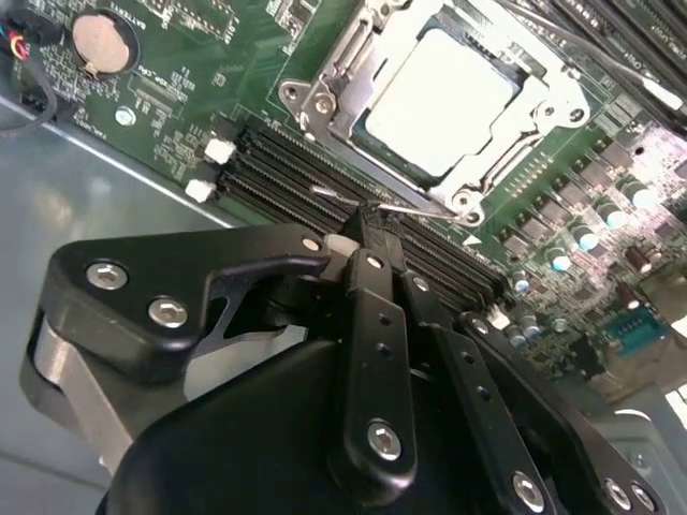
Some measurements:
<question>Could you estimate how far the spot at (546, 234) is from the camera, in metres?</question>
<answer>0.189 metres.</answer>
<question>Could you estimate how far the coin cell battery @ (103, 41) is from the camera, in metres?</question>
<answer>0.151 metres.</answer>
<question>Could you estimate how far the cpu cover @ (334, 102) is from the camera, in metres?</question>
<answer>0.158 metres.</answer>
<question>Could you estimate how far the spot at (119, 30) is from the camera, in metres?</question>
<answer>0.149 metres.</answer>
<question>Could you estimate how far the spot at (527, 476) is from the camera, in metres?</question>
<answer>0.067 metres.</answer>
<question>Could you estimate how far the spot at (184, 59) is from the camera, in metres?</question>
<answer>0.159 metres.</answer>
